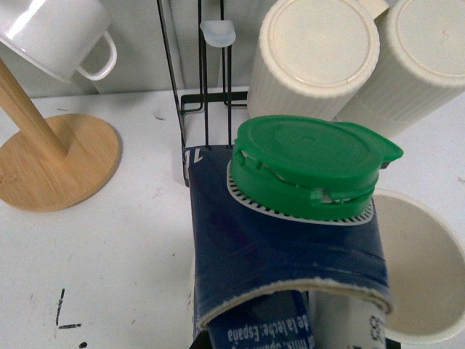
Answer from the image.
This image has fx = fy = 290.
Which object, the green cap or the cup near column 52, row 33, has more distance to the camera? cup
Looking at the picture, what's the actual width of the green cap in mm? 38
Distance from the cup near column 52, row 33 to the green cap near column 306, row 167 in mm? 226
